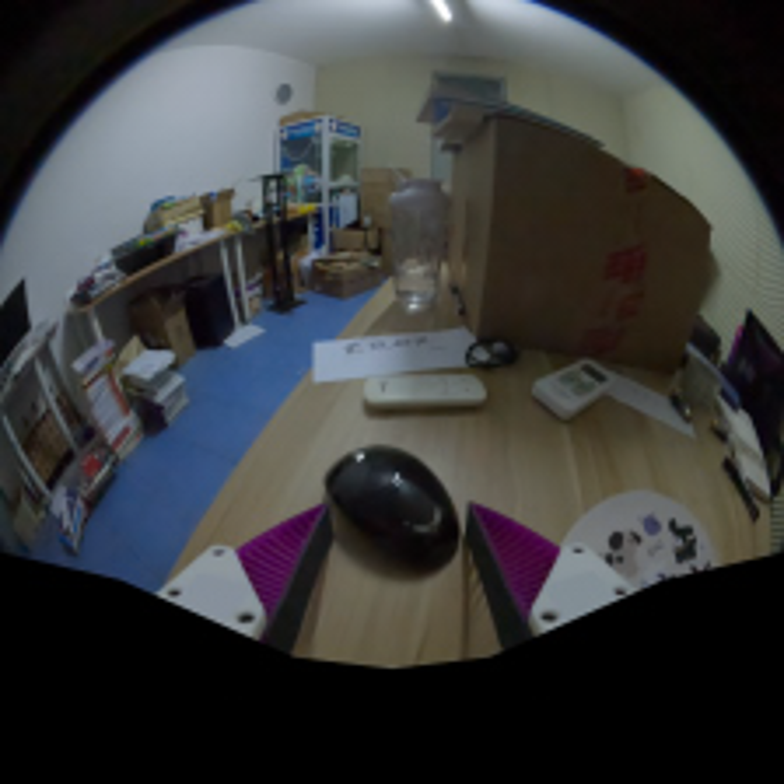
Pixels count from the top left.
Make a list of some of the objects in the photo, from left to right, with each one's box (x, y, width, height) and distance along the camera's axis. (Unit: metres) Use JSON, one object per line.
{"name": "large brown cardboard box", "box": [130, 287, 66, 81], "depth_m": 1.485}
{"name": "large brown cardboard box", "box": [200, 189, 34, 39], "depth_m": 1.758}
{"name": "white display cabinet", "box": [276, 116, 84, 136], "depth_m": 2.531}
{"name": "large brown cardboard box", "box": [312, 252, 70, 46], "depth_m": 2.400}
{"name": "white paper sheet", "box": [315, 329, 161, 53], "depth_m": 0.387}
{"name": "black computer mouse", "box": [326, 444, 132, 123], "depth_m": 0.181}
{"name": "large brown cardboard box", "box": [332, 228, 46, 24], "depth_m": 2.843}
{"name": "large brown cardboard box", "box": [360, 168, 53, 60], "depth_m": 2.628}
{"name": "white remote control", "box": [364, 374, 122, 36], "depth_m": 0.301}
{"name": "clear glass vase", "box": [388, 178, 60, 134], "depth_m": 0.388}
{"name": "large brown cardboard box", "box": [448, 116, 266, 255], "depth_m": 0.303}
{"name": "white calculator", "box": [532, 360, 80, 60], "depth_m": 0.304}

